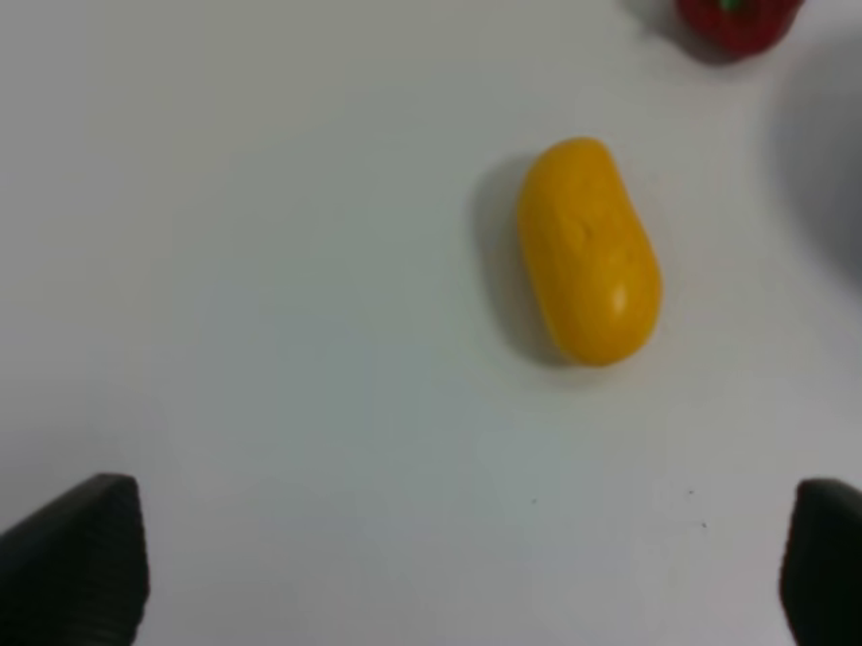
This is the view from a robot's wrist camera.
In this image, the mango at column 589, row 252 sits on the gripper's right.
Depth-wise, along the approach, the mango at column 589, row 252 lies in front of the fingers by 25 centimeters.
